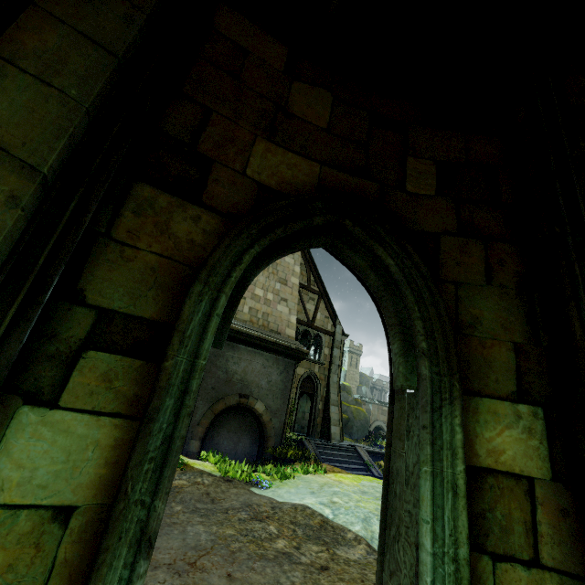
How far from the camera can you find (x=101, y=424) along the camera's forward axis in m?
1.36

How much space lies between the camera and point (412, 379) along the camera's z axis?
203 cm

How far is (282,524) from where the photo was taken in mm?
6543

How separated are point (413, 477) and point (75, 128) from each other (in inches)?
102

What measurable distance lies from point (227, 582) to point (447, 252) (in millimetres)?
5278

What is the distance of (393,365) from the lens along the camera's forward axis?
2.17 m

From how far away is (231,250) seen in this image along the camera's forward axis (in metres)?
1.86

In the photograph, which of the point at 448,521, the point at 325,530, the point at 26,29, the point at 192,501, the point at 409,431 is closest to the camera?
the point at 26,29

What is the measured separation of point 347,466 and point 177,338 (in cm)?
1609

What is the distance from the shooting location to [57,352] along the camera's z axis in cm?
135

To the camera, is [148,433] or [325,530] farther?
[325,530]

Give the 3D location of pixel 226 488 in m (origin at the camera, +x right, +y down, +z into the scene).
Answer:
(-1.81, 5.36, 8.00)

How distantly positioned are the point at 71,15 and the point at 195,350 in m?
1.68

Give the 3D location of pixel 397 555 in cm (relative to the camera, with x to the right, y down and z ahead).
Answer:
(67, 167, 186)

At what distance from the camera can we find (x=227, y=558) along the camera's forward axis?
4.76 metres

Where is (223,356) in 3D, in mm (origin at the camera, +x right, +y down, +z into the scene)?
(-2837, 2649, 12023)

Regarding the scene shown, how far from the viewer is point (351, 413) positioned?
34.2 metres

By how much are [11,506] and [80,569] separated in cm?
38

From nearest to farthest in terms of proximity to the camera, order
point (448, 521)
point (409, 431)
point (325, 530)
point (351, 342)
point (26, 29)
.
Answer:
point (26, 29) < point (448, 521) < point (409, 431) < point (325, 530) < point (351, 342)

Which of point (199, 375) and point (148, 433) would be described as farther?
point (199, 375)

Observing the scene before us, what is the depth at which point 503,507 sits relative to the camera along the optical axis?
1637 millimetres

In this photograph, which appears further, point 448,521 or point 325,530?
point 325,530

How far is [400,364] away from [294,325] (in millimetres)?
13037
